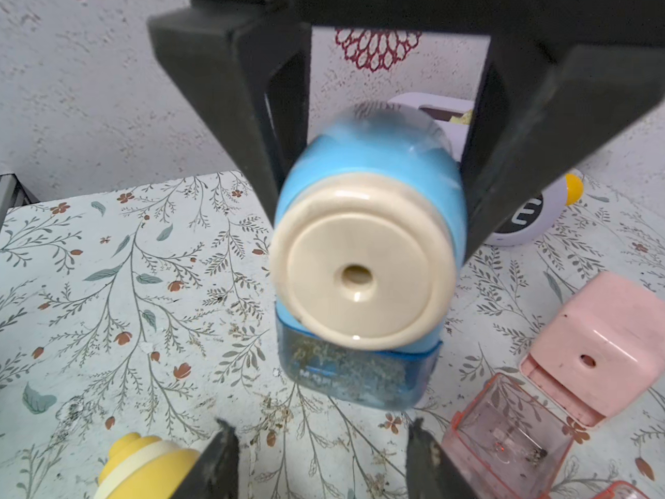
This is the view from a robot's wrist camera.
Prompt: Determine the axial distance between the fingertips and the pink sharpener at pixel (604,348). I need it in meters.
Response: About 0.091 m.

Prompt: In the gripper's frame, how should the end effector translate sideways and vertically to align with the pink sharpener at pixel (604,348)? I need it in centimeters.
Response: You'd move 15.6 cm right and 4.2 cm down.

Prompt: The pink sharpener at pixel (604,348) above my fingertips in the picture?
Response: Yes.

